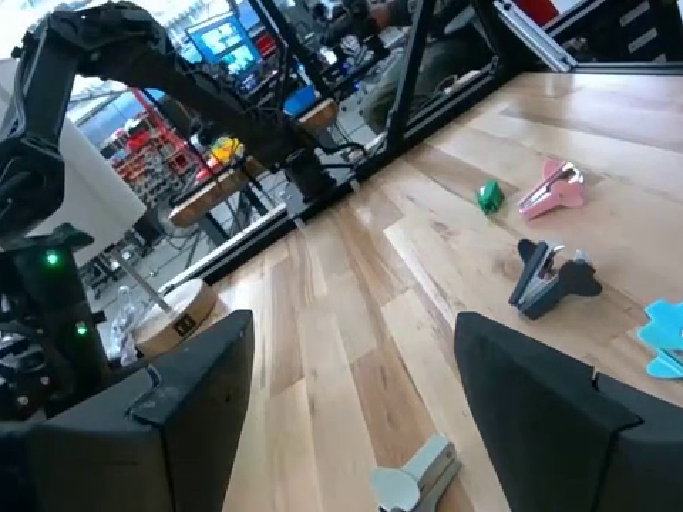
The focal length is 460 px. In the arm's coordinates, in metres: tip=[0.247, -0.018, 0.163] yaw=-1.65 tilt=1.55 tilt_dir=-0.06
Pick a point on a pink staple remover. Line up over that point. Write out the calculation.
Pink staple remover: at (559, 191)
Spot straight below the gripper: below the image
Offset right in the image ≈ 0.140 m
Offset up in the image ≈ 0.281 m
Image right, in the arm's axes = (cos(yaw), sin(yaw)) = (cos(-1.65), sin(-1.65)) = (-0.079, -0.997)
Image up, in the arm's axes = (-sin(yaw), cos(yaw)) = (0.997, -0.079)
Move = offset right × image right + offset up × image up = 0.140 × (-0.079, -0.997) + 0.281 × (0.997, -0.079) = (0.269, -0.162) m
Target = tip + move = (0.247, -0.018) + (0.269, -0.162) = (0.516, -0.180) m
Length of the move = √(0.269² + (-0.162)²) = 0.314 m
Already lined up (within 0.02 m)? 0.314 ≥ 0.02, so no
